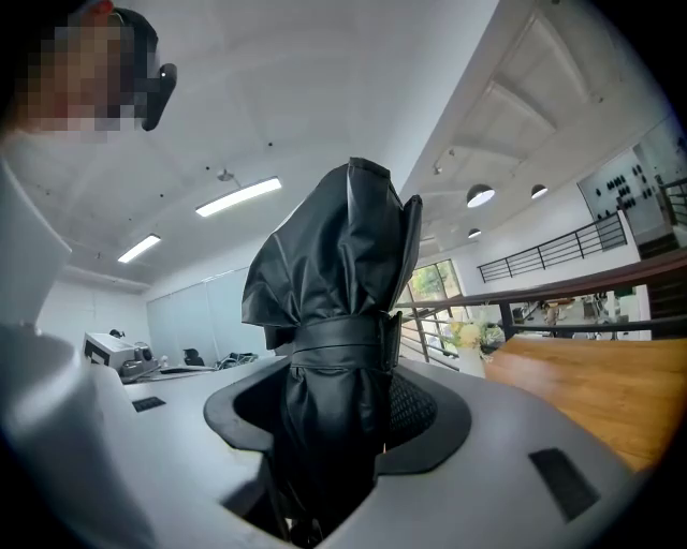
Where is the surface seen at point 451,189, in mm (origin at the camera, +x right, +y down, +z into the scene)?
(3084, -2408, 3885)

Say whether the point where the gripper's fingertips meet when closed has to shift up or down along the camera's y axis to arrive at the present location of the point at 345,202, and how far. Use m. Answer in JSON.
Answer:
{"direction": "up", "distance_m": 0.098}

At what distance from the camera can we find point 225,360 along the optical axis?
1.569m

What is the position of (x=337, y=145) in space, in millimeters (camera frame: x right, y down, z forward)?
(-100, -1933, 2092)

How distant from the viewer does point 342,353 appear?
3.72 inches

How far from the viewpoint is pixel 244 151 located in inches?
68.74

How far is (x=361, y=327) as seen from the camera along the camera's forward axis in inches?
3.80

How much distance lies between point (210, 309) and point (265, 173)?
252.1 centimetres

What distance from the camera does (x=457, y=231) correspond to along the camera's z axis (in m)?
5.152

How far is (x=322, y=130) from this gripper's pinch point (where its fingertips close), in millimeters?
2660

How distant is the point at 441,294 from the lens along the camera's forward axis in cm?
645.0

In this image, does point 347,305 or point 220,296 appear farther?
point 220,296

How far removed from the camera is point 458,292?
248.61 inches

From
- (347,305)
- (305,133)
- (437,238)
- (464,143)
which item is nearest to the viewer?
(347,305)

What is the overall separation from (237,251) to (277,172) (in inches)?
61.57

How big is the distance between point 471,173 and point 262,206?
16.916ft

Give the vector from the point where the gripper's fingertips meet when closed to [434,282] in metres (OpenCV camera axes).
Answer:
(3.911, 0.377, 6.420)

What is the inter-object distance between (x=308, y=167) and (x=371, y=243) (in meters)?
2.925

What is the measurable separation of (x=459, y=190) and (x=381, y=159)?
13.240ft

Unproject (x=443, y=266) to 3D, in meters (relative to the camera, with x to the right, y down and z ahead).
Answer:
(4.428, -0.277, 6.570)

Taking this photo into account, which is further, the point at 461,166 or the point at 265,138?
the point at 461,166

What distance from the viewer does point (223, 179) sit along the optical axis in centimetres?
132.0

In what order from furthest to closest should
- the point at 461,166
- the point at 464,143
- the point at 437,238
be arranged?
the point at 437,238 > the point at 461,166 > the point at 464,143

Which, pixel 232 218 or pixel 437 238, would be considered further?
pixel 437 238

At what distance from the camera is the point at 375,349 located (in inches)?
3.79

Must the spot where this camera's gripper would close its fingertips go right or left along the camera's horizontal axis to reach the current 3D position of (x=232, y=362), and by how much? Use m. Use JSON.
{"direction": "left", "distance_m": 1.348}

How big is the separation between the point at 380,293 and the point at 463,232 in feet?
22.621
